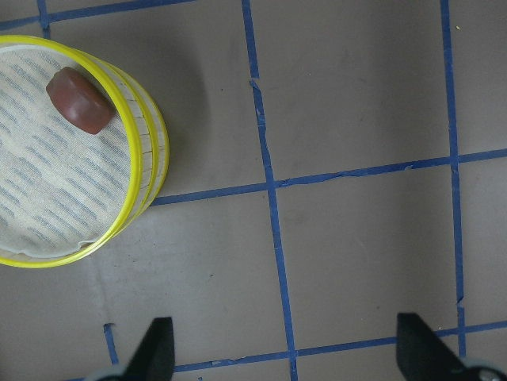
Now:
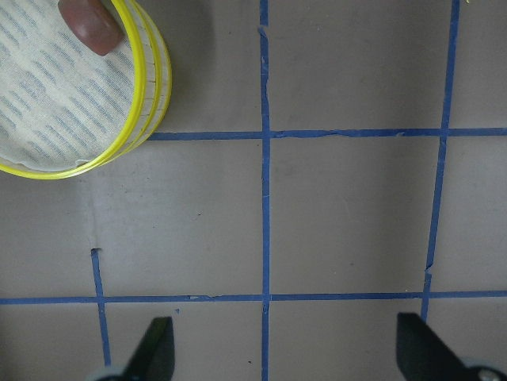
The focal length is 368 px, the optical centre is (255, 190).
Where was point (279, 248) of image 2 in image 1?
[299, 300]
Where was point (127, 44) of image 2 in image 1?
[119, 119]
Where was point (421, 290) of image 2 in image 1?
[456, 325]
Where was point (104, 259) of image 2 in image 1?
[118, 334]
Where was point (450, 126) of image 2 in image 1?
[459, 153]
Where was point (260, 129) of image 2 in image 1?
[263, 181]
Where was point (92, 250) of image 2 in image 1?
[104, 326]
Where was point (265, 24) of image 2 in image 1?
[256, 76]
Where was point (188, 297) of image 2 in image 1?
[210, 363]
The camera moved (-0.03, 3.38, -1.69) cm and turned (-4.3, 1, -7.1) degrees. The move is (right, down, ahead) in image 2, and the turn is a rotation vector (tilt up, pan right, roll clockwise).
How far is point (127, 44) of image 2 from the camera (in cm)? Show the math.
Match in image 1: (119, 119)
Lens distortion: small
With the camera's turn undone = (119, 119) rotated by (4.3, -1, 7.1) degrees = (121, 72)
Parallax in y = 72 - 44 = 28 px
Pixels from centre = 72 - 190 = -118 px
Depth = (focal length * move down - pixels from centre * move ahead) / parallax = (368 * 3.38 - (-118) * (-1.69)) / 28 = (1243.84 - 199.42) / 28 = 1044.42 / 28 = 37.3 cm
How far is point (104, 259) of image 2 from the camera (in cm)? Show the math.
Match in image 1: (118, 334)
Lens distortion: small
With the camera's turn undone = (118, 334) rotated by (4.3, -1, 7.1) degrees = (99, 286)
Parallax in y = 286 - 259 = 27 px
Pixels from centre = 286 - 190 = 96 px
Depth = (focal length * move down - pixels from centre * move ahead) / parallax = (368 * 3.38 - 96 * (-1.69)) / 27 = (1243.84 - (-162.24)) / 27 = 1406.08 / 27 = 52.1 cm
